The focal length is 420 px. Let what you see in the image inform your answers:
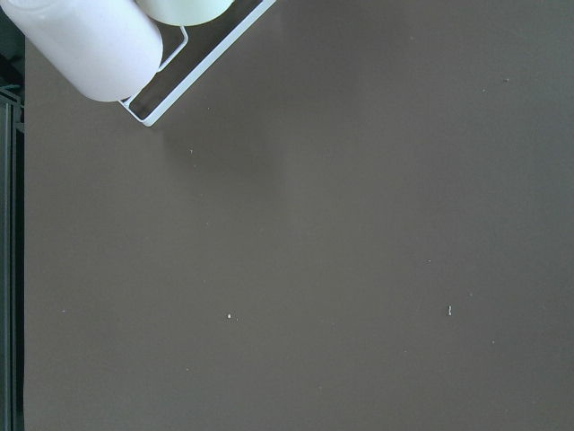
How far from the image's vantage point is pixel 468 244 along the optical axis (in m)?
0.355

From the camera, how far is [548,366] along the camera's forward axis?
0.341m

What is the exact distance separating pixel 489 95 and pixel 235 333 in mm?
304

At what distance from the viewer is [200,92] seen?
387mm

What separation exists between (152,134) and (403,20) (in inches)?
9.89

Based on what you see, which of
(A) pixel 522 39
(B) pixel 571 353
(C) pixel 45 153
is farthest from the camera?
(C) pixel 45 153

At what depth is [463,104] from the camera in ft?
1.202

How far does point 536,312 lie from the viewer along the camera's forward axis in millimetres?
345

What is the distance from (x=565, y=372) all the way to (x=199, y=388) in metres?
0.305

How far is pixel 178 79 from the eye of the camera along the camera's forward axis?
0.387m

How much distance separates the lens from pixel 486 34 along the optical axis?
37.0 centimetres

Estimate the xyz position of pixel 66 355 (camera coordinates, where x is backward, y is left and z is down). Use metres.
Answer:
(-0.374, 0.198, 0.123)

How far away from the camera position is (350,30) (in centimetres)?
38.1

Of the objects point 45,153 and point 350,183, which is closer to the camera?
point 350,183

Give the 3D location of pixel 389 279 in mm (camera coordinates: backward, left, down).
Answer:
(-357, -88, 53)

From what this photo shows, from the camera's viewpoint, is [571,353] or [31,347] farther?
[31,347]

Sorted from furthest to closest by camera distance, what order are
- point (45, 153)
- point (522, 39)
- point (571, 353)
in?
point (45, 153)
point (522, 39)
point (571, 353)

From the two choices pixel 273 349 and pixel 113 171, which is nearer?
pixel 273 349

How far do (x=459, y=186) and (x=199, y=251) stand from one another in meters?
0.235

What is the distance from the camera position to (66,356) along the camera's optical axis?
0.374 m

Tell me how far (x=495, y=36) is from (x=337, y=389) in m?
0.338

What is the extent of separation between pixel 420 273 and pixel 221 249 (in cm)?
17.3

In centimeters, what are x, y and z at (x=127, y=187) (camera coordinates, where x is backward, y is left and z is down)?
(-38.4, 14.7, -2.8)
